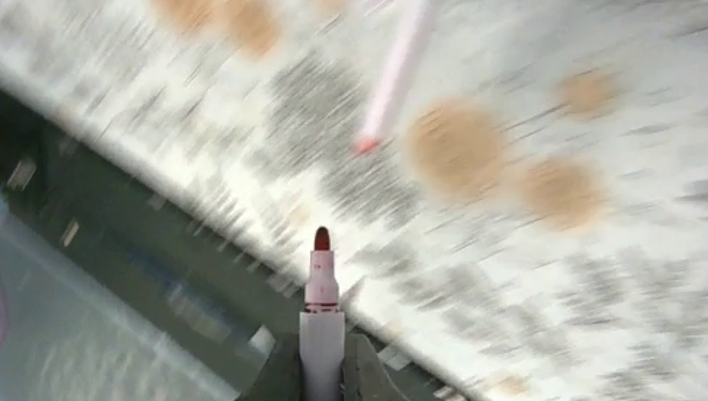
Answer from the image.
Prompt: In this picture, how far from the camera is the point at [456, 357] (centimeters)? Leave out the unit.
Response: 29.3

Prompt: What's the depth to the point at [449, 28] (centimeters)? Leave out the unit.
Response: 23.2

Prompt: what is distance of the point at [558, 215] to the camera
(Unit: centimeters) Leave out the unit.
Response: 23.9

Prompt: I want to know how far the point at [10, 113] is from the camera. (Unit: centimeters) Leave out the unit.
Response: 40.6

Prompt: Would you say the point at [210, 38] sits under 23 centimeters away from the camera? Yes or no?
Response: No.

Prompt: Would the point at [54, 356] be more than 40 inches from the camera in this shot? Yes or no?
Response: No.

